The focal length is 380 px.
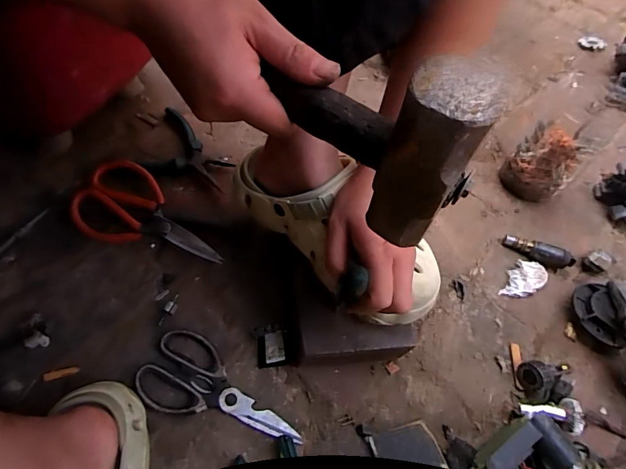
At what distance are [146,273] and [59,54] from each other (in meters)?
0.267

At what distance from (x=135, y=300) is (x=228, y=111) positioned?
0.992 feet

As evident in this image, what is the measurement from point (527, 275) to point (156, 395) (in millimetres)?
487

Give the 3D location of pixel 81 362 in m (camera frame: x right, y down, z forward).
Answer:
(-0.248, 0.136, 0.395)

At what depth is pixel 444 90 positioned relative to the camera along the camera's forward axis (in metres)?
0.170

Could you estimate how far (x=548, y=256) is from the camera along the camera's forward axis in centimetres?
54.9

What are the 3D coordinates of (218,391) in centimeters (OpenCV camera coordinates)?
(-10.0, 16.5, 39.6)

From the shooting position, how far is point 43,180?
506mm

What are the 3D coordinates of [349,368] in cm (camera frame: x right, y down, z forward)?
(4.1, 15.3, 44.4)

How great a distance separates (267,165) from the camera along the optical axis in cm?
41.3

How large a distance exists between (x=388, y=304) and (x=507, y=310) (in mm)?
272

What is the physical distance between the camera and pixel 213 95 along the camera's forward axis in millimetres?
218

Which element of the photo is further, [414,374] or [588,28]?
[588,28]

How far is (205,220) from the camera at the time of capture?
0.507 metres

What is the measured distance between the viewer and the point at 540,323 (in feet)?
1.666

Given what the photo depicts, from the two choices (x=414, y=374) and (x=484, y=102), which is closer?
(x=484, y=102)

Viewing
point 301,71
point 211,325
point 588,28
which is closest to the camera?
point 301,71

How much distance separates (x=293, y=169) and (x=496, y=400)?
13.55 inches

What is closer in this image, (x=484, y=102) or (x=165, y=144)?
(x=484, y=102)

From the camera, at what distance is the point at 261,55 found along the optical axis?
0.226 meters

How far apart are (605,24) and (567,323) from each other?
2.725 feet

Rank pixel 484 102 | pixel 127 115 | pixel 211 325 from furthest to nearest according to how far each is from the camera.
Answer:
pixel 127 115 → pixel 211 325 → pixel 484 102

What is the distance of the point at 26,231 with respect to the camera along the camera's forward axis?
46.5 cm
